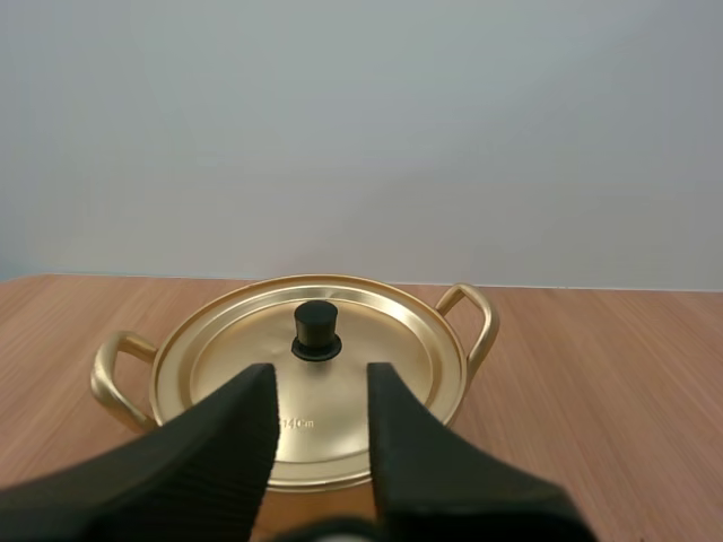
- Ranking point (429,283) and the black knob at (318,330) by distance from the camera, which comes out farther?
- Point (429,283).
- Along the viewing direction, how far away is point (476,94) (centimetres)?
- Roughly 36.3 cm.
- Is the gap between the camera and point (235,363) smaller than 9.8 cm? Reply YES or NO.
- NO.
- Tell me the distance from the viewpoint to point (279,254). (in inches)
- Roughly 17.3 in.
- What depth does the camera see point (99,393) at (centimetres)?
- Roughly 18.6 cm.
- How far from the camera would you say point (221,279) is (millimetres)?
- Roughly 448 mm.
